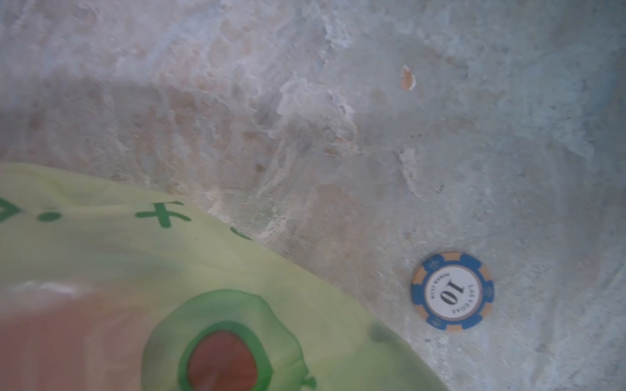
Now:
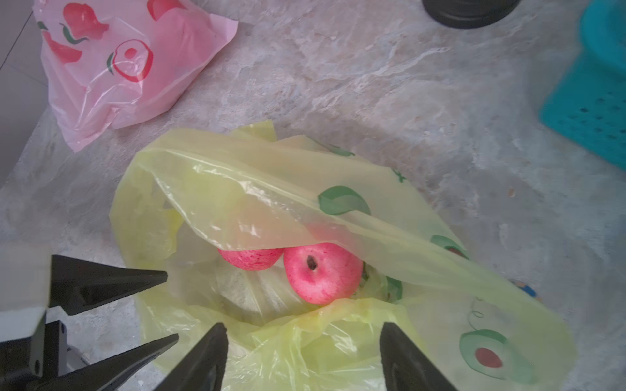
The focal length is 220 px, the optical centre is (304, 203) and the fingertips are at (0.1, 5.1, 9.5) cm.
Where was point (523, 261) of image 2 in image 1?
[452, 209]
